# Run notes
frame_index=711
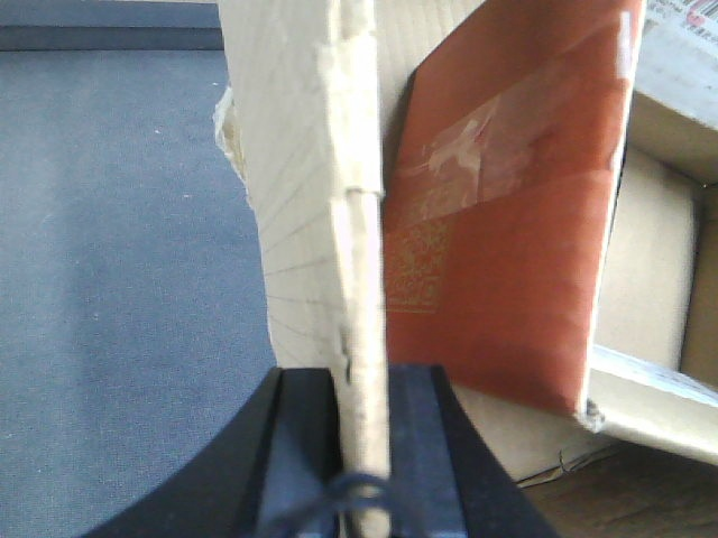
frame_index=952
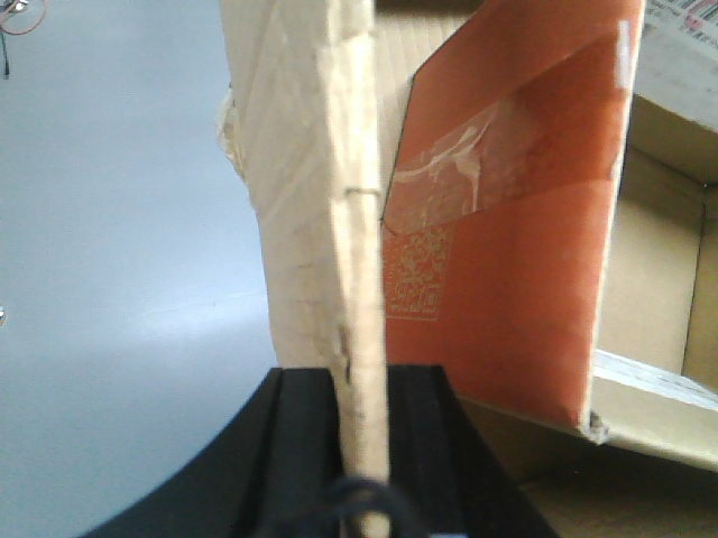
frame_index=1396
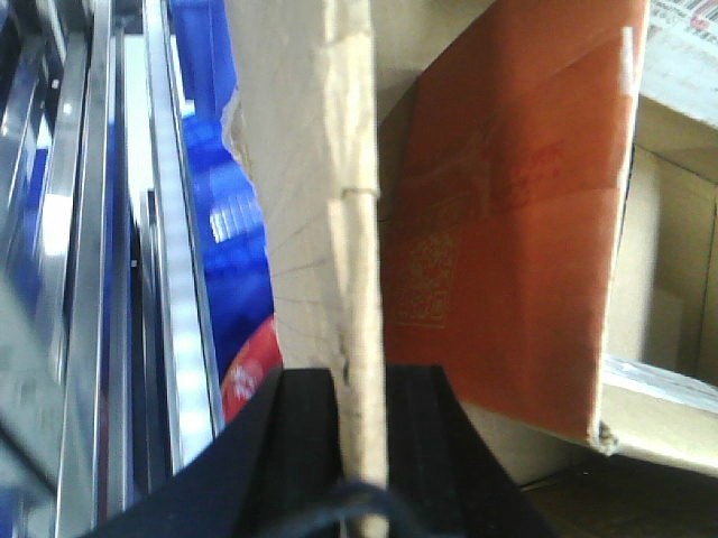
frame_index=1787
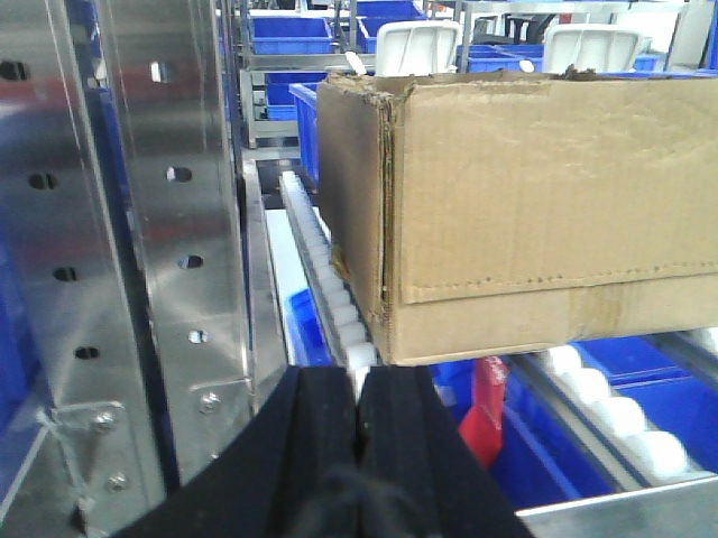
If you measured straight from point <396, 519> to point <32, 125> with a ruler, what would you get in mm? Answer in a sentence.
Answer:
The direct distance between point <396, 519> and point <32, 125> works out to 238 mm.
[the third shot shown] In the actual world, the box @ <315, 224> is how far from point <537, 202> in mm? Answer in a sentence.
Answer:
The actual distance between the box @ <315, 224> and point <537, 202> is close to 112 mm.
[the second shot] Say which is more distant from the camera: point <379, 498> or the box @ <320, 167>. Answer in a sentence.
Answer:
Comparing the box @ <320, 167> and point <379, 498>, the more distant object is the box @ <320, 167>.
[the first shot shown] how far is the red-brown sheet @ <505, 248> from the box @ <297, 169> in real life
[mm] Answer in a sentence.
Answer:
The Euclidean distance from the box @ <297, 169> to the red-brown sheet @ <505, 248> measures 63 mm.
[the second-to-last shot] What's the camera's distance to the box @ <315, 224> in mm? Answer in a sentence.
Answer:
The range from the camera to the box @ <315, 224> is 99 mm.
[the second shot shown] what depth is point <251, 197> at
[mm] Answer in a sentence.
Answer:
The z-distance from the camera to point <251, 197> is 200 mm.
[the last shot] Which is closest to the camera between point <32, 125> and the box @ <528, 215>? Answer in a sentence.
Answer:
The nearer to the camera, of point <32, 125> and the box @ <528, 215>, is point <32, 125>.
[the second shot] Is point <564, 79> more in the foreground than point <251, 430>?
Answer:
No
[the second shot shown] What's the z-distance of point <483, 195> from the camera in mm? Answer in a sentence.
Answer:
The range from the camera to point <483, 195> is 202 mm.
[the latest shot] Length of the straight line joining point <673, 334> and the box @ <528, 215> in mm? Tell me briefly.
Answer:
Straight-line distance, point <673, 334> to the box @ <528, 215>: 191 mm.
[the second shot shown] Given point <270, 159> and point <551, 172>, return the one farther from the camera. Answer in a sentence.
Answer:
Of point <270, 159> and point <551, 172>, the one with the larger depth is point <551, 172>.
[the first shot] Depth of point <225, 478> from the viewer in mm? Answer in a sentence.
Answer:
Judging by eye, point <225, 478> is 73 mm from the camera.
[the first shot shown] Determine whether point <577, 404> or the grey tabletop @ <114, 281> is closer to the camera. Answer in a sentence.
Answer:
Checking point <577, 404> against the grey tabletop @ <114, 281>, the one with less depth is point <577, 404>.
